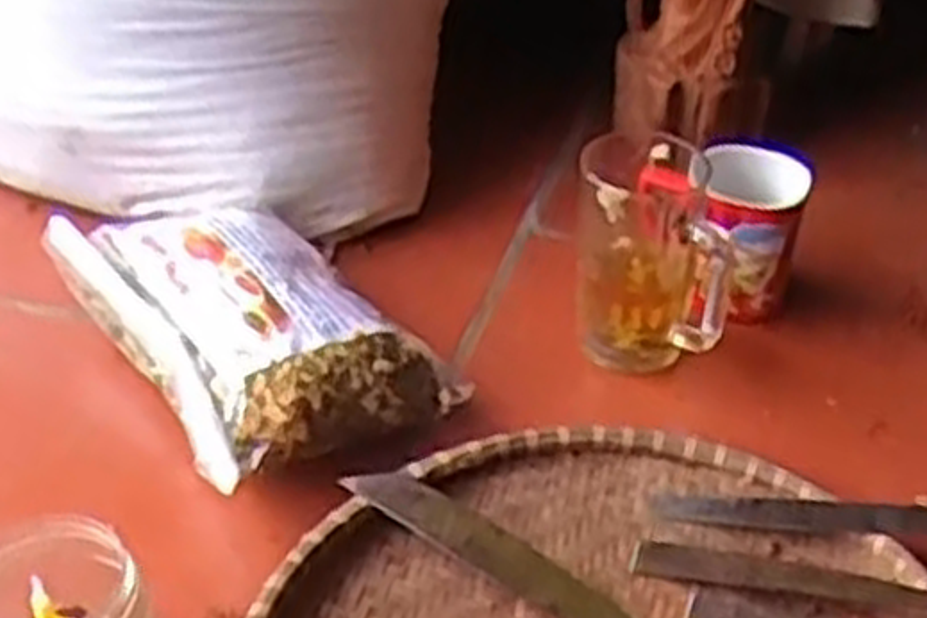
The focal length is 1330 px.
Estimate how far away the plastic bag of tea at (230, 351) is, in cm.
76.0
